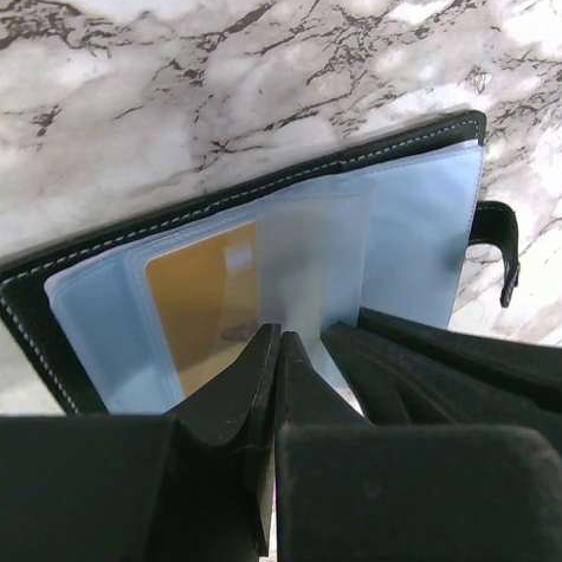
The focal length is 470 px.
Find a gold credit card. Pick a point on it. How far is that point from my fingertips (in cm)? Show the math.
Where the fingertips would meet: pixel (276, 342), depth ≈ 14.9 cm
Gold credit card: pixel (202, 284), depth ≈ 13.3 cm
Forward = object depth − fingertip depth = 13.3 − 14.9 = -1.6 cm
Right of the fingertips ≈ -2.0 cm
Down from the fingertips ≈ -1.8 cm
Total distance = √(forward² + right² + down²) = √((-1.6)² + (-2.0)² + (-1.8)²) = 3.1 cm
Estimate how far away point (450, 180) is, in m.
0.155
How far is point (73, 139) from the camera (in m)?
0.106
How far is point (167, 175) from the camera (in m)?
0.121
